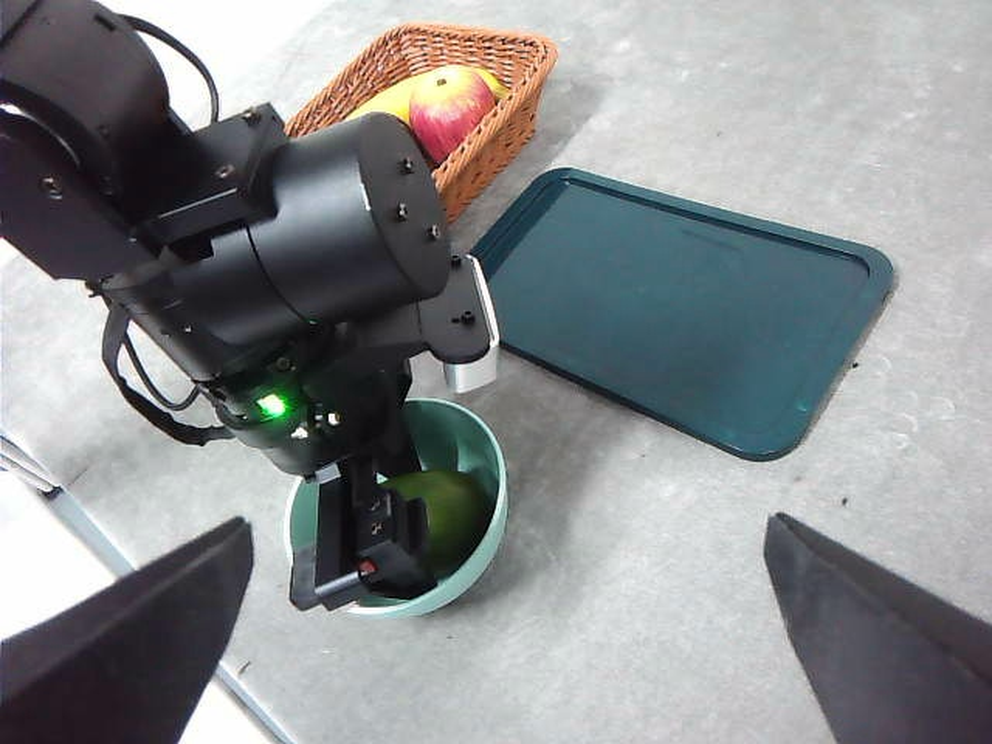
Operator: What distance along the pointing axis separates the jaws from the avocado?
A. 0.385 m
B. 0.747 m
C. 0.102 m
D. 0.198 m
Robot: D. 0.198 m
Operator: Does the TCP fall short of the bowl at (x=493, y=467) after 0.36 m along its heading?
A. Yes
B. No
Robot: B. No
Operator: Please tell me the depth of the dark green tray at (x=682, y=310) as seen from the camera.
A. 1.557 m
B. 0.448 m
C. 0.836 m
Robot: B. 0.448 m
Operator: Left or right: where is the avocado relative to the jaws?
A. left
B. right
Robot: A. left
